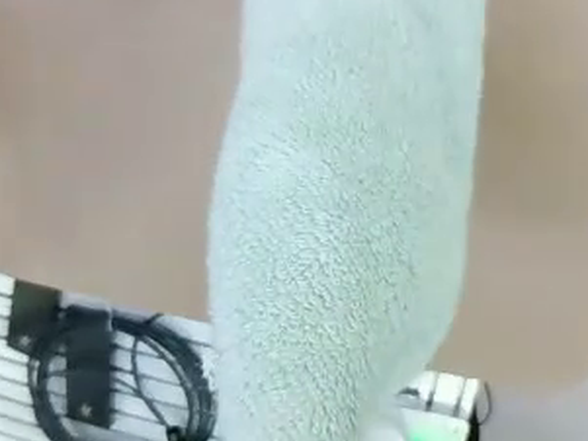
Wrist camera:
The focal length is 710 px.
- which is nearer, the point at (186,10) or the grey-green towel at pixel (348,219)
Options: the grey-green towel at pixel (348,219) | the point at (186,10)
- the grey-green towel at pixel (348,219)
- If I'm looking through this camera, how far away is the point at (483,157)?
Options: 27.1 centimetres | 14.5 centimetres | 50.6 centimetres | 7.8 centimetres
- 50.6 centimetres
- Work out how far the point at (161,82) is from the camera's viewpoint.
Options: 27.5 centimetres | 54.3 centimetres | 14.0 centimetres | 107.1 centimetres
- 54.3 centimetres
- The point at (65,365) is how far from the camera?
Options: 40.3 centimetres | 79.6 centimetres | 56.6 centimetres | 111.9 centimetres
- 79.6 centimetres
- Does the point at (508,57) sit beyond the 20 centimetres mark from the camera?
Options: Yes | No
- Yes
